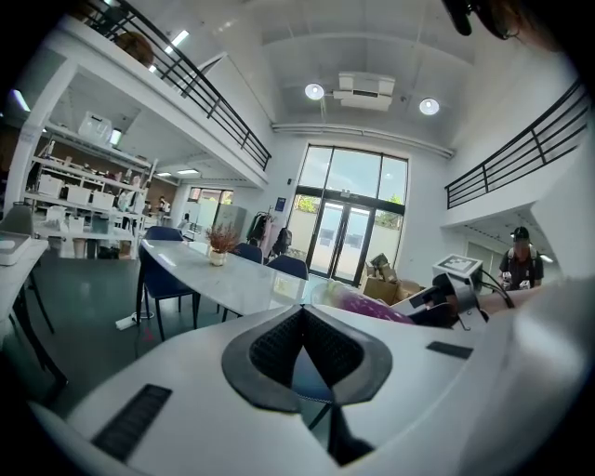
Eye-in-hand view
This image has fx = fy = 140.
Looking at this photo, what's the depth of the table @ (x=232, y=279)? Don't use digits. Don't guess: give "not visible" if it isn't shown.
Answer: Sixty-eight centimetres
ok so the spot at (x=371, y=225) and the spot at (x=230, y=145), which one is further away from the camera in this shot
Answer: The spot at (x=371, y=225)
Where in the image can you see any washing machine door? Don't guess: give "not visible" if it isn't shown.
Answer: not visible
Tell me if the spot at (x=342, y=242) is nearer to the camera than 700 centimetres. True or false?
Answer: True
